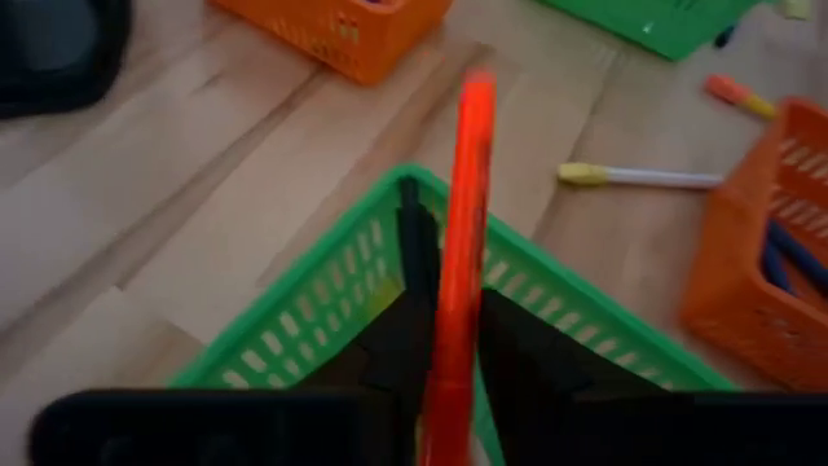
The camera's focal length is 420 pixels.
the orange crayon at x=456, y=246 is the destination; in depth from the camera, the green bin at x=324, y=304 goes closer
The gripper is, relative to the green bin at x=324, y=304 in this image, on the right.
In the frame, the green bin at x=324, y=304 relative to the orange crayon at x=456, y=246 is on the left.
